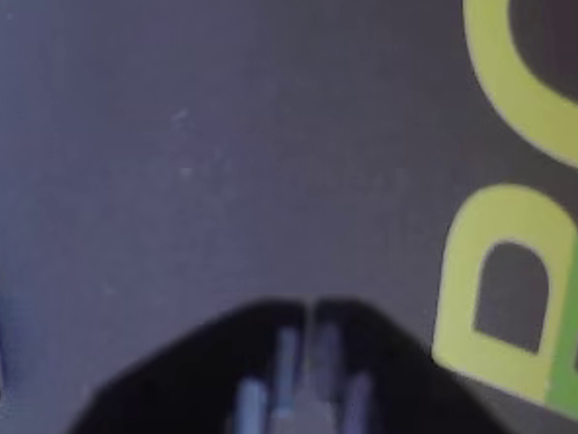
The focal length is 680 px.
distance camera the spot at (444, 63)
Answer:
The picture puts the spot at (444, 63) at a depth of 0.116 m.
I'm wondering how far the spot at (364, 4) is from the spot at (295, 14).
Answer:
The spot at (295, 14) and the spot at (364, 4) are 0.013 m apart.
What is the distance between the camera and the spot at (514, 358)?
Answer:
The distance from the camera to the spot at (514, 358) comes out to 0.133 m.
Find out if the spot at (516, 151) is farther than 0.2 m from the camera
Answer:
No
